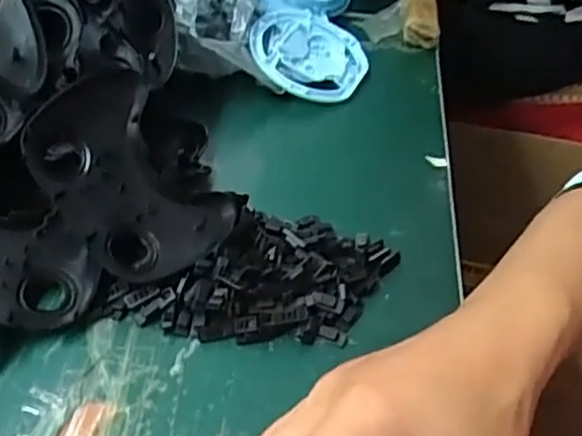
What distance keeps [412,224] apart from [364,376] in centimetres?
23.8

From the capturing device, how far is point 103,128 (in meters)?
0.410

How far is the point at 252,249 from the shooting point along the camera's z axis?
0.422m

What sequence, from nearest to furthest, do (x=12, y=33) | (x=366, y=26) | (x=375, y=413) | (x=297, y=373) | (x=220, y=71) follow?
(x=375, y=413)
(x=297, y=373)
(x=12, y=33)
(x=220, y=71)
(x=366, y=26)

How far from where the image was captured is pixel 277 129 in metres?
0.569

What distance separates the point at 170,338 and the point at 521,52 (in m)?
0.877

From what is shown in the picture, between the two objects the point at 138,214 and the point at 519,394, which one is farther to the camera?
the point at 138,214

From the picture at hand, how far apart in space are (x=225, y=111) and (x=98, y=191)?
0.182 metres

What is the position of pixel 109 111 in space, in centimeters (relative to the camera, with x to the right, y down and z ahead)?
(-10.8, -6.3, 41.3)

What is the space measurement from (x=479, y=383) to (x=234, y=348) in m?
0.166

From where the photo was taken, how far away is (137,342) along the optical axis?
37.5cm

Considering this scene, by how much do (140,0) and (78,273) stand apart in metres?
0.246

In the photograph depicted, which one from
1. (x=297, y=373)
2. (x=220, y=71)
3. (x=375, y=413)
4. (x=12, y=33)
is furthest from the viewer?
(x=220, y=71)

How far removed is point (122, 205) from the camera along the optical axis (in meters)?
0.412

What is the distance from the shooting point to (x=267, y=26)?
614mm

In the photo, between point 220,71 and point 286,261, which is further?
point 220,71

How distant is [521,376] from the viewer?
25.1 centimetres

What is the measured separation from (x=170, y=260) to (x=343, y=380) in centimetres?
18.9

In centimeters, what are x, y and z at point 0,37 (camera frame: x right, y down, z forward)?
(-16.9, -10.4, 40.5)

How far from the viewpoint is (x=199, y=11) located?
581 millimetres

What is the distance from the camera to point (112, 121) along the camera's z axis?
41.5 cm

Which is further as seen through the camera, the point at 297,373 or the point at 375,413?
the point at 297,373

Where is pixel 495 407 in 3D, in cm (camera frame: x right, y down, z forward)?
(7.1, 6.6, 24.0)
